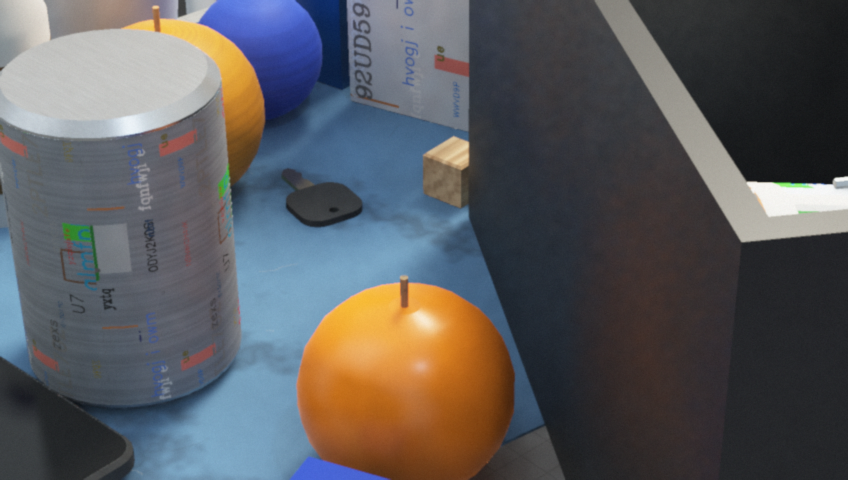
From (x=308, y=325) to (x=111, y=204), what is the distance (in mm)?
112

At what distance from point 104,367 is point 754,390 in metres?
0.268

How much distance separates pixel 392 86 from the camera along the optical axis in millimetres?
775

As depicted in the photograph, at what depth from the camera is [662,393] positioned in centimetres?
43.8

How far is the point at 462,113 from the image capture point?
0.762 m

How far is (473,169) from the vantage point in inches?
26.91

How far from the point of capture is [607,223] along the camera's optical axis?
1.567 feet

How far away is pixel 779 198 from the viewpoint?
519 mm

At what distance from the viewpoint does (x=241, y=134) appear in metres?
0.686

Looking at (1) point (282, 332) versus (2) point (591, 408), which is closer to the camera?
(2) point (591, 408)

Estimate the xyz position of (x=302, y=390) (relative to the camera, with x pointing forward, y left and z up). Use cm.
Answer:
(54.3, 3.7, -4.6)

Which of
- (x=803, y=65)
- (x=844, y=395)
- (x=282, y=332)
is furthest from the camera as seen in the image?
(x=803, y=65)

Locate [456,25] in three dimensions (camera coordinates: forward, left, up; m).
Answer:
(0.742, -0.014, 0.089)

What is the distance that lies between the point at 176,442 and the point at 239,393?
3.2 cm

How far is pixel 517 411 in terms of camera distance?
59.7 cm

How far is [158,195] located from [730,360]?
9.25 inches

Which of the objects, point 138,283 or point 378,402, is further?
point 138,283
